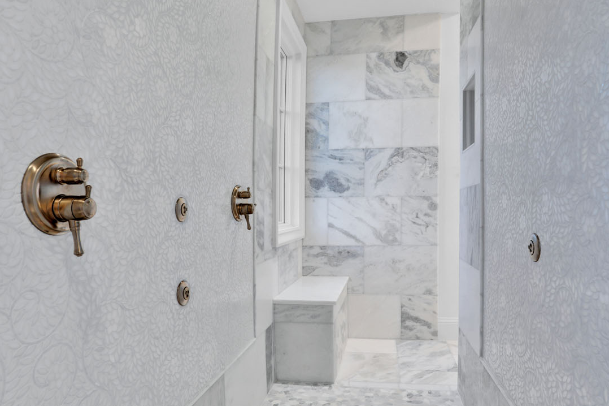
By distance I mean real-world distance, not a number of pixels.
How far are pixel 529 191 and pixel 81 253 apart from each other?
3.35 ft

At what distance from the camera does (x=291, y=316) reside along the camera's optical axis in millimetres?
2301

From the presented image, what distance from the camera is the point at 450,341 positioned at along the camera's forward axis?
3.02 metres

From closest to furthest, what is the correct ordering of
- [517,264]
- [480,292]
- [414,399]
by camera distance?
[517,264] < [480,292] < [414,399]

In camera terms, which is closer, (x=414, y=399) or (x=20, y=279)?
(x=20, y=279)

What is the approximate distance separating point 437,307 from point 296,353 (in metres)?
1.25

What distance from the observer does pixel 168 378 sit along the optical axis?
1.12 metres

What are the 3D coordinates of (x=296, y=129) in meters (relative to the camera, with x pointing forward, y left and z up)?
(3.09, 0.06, 0.53)

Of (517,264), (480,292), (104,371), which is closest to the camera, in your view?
(104,371)

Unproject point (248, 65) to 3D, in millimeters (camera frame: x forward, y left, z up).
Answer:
(1830, 234, 583)

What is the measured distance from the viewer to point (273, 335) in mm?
2294

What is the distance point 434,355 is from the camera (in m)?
2.73

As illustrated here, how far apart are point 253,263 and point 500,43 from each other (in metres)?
1.26

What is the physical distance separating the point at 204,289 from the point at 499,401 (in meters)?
1.00

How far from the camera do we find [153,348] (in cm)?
105

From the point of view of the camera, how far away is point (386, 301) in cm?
312

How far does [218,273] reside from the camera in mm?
1477

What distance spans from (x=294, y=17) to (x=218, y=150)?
1.78 meters

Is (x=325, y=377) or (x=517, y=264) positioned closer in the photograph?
(x=517, y=264)

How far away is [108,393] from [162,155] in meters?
0.55

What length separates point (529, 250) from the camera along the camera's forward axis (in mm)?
1075

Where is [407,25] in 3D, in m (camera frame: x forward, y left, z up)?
(3.12, -0.76, 1.29)

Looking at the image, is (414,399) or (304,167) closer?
(414,399)
